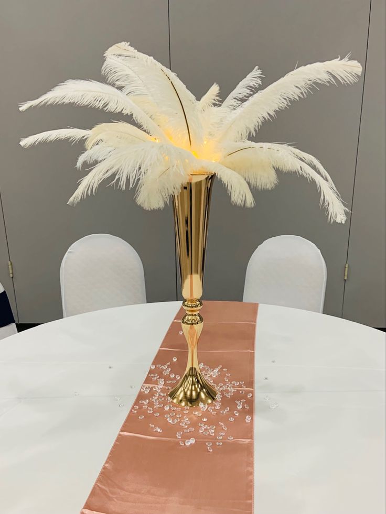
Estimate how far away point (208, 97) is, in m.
1.119
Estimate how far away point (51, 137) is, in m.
1.036
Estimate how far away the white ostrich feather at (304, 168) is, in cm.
91.2
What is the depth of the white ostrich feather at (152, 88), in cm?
90.6
